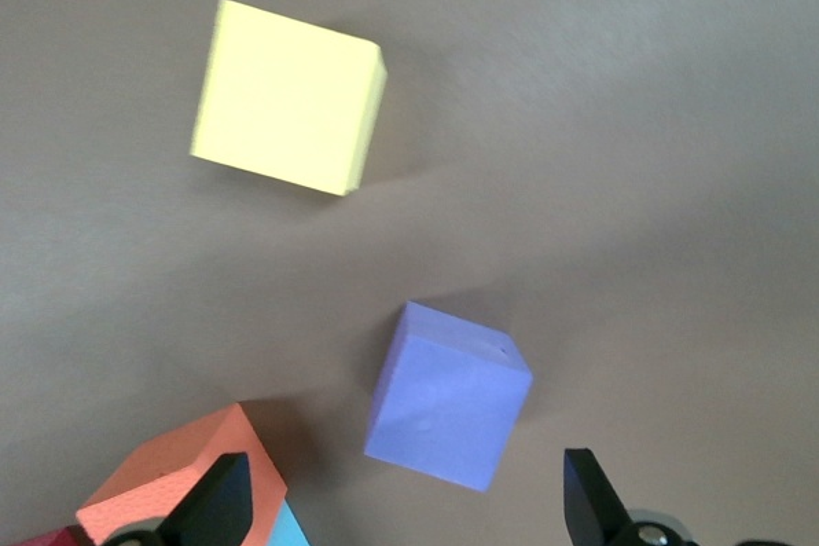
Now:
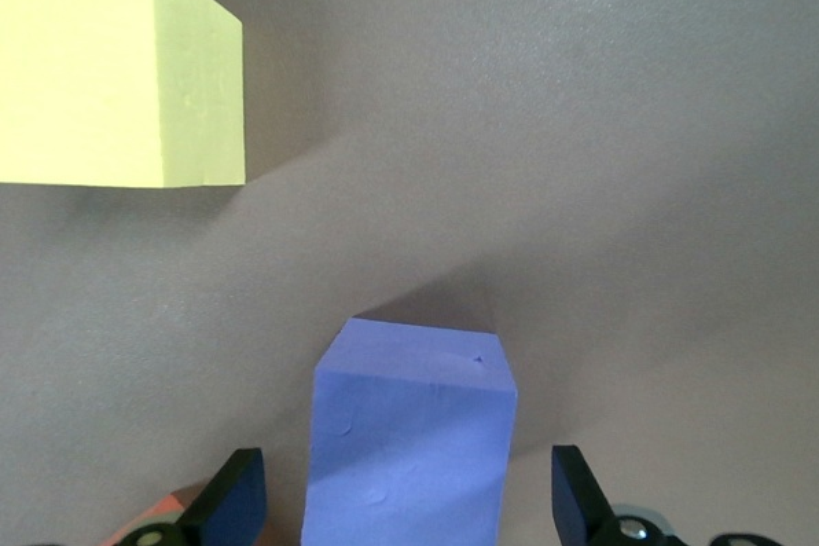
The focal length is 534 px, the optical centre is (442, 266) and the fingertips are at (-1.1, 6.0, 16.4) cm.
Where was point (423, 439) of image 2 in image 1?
[464, 395]
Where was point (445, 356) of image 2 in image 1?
[482, 344]
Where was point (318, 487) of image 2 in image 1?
[388, 413]
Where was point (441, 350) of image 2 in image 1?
[478, 338]
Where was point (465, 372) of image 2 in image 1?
[496, 356]
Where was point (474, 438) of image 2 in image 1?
[497, 401]
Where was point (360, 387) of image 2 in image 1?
[431, 353]
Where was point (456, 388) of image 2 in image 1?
[491, 366]
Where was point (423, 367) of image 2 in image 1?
[469, 348]
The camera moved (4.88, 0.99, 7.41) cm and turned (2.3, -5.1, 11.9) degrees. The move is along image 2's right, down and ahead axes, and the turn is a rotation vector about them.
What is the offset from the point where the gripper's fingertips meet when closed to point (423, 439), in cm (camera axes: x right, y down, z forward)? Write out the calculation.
Match in image 1: (464, 395)
Lens distortion: small
With the camera's turn undone = (464, 395) rotated by (-2.3, 5.1, -11.9) degrees = (541, 407)
Parallax in x = 541 − 423 = 118 px
Pixels from centre = 541 − 442 = 99 px
Depth = (focal length × move right − pixels from centre × move ahead) ÷ parallax = (534 × 4.88 − 99 × 7.41) ÷ 118 = (2605.92 − 733.59) ÷ 118 = 1872.33 ÷ 118 = 15.9 cm
Right of the camera = (x − centre x) × depth ÷ focal length = (423 − 442) × 15.9 ÷ 534 = -0.6 cm
Down from the camera = (y − centre y) × depth ÷ focal length = (439 − 266) × 15.9 ÷ 534 = 5.2 cm
From the fingertips = (right, down, depth) − fingertips = (-0.6, 5.2, 15.9) − (-1.1, 6.0, 16.4) = (0.5, -0.8, -0.5) cm
Between the fingers? yes
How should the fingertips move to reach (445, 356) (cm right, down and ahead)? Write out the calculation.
Match in image 1: (482, 344)
Lens distortion: small
With the camera's turn undone = (482, 344) rotated by (-2.3, 5.1, -11.9) degrees = (548, 352)
Parallax in x = 548 − 445 = 103 px
Pixels from centre = 548 − 442 = 106 px
Depth = (focal length × move right − pixels from centre × move ahead) ÷ parallax = (534 × 4.88 − 106 × 7.41) ÷ 103 = (2605.92 − 785.46) ÷ 103 = 1820.46 ÷ 103 = 17.7 cm
Right of the camera = (x − centre x) × depth ÷ focal length = (445 − 442) × 17.7 ÷ 534 = 0.1 cm
Down from the camera = (y − centre y) × depth ÷ focal length = (356 − 266) × 17.7 ÷ 534 = 3.0 cm
From the fingertips = (right, down, depth) − fingertips = (0.1, 3.0, 17.7) − (-1.1, 6.0, 16.4) = (1.2, -3.0, 1.3) cm
Between the fingers? no
